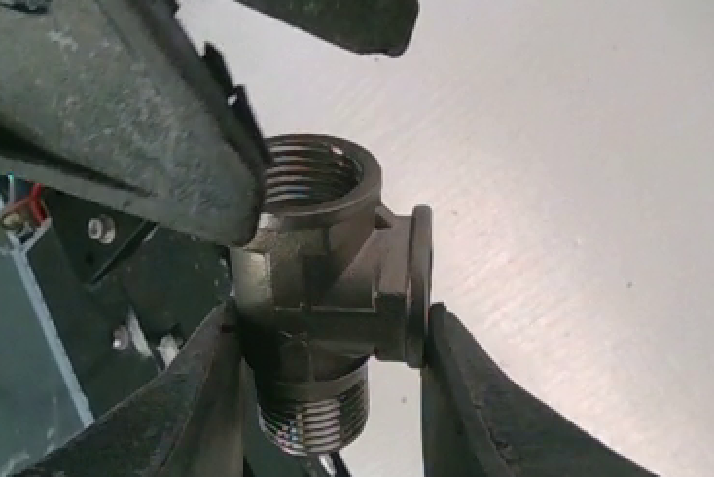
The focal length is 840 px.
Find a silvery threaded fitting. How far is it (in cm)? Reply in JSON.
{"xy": [331, 269], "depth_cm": 12.2}
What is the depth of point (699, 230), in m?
0.252
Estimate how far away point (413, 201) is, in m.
0.312
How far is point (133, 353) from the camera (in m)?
0.398
